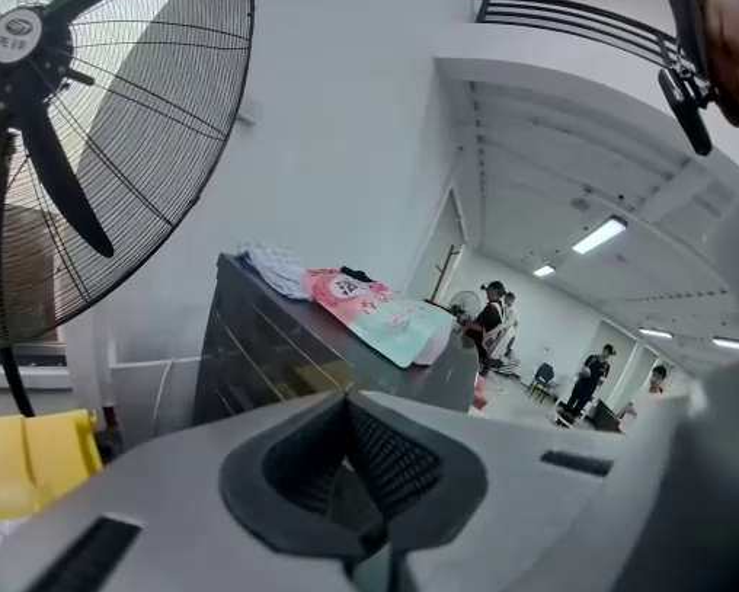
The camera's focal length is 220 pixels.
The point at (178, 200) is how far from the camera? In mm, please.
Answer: 286 mm
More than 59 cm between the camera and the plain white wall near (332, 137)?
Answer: yes
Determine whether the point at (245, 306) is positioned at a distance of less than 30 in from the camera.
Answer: yes
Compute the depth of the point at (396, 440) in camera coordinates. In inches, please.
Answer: 3 in
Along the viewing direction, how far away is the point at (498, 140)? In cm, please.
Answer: 185 cm
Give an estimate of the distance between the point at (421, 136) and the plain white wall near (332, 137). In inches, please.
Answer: 34 in
